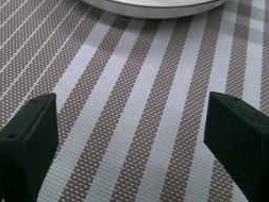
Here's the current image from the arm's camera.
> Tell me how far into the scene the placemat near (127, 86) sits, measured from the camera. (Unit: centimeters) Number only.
14.9
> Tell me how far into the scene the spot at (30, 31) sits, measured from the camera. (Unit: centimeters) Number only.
16.2
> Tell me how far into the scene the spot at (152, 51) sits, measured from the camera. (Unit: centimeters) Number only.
16.8
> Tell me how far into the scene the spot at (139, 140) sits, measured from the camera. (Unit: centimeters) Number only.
13.2
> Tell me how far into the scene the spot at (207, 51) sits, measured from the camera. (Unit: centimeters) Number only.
17.6
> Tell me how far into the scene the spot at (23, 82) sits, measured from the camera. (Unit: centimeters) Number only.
14.0
